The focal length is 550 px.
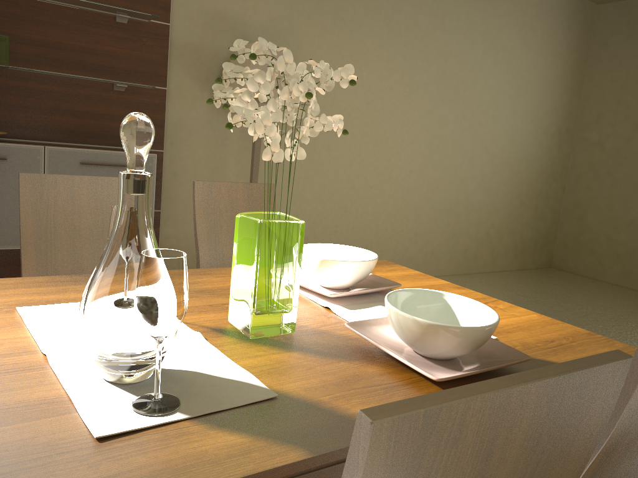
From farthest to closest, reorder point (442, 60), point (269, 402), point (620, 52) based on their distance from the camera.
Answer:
point (620, 52) > point (442, 60) > point (269, 402)

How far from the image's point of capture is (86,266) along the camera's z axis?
182 centimetres

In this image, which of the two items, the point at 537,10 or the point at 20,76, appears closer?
the point at 20,76

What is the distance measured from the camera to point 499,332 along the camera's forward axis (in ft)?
4.44

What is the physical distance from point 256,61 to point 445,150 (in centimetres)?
444

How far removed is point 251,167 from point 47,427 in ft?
10.3

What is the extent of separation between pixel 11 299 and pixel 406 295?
88 cm

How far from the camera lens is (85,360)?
3.13 feet

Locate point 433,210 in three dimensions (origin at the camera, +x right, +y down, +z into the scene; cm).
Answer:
(110, -27, 530)

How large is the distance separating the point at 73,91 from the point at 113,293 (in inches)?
115

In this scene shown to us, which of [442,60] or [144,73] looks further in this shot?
[442,60]

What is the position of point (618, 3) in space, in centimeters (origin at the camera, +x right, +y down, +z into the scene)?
(321, -253, 592)

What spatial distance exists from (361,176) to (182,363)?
12.7 feet

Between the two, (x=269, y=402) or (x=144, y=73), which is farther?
(x=144, y=73)

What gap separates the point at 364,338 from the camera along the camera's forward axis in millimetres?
1120

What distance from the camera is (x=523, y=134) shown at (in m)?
5.82

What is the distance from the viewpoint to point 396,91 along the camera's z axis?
476cm

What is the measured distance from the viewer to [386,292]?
5.28 ft

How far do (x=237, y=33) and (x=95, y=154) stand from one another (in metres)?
1.39

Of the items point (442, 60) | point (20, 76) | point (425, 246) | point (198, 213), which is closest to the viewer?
point (198, 213)

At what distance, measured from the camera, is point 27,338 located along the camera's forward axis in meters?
1.04

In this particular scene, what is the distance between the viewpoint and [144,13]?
10.6 feet

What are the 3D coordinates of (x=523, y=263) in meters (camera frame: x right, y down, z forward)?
(2.33, 0.28, 6.28)
